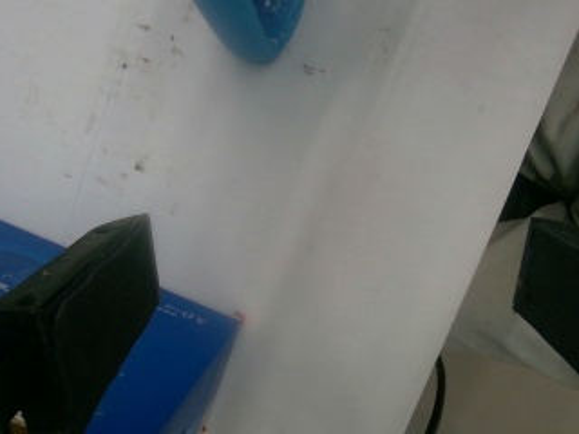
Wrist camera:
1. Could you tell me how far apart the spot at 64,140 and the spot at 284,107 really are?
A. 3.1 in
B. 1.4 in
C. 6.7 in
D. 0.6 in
C.
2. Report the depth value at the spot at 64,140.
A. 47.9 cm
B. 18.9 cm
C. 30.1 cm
C.
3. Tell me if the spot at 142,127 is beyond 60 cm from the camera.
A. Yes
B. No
B.
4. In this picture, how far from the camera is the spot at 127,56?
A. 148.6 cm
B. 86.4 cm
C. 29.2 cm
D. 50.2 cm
C.
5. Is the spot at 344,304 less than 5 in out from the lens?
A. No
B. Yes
A.
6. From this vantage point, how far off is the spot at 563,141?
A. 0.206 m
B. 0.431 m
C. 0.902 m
B.
